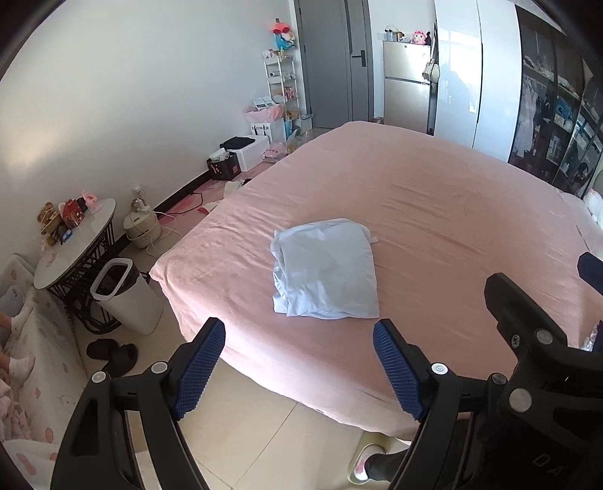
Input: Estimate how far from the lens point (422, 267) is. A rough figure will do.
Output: 49 centimetres
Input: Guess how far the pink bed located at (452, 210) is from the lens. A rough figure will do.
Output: 63 centimetres
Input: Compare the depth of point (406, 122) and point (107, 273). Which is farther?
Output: Point (406, 122)
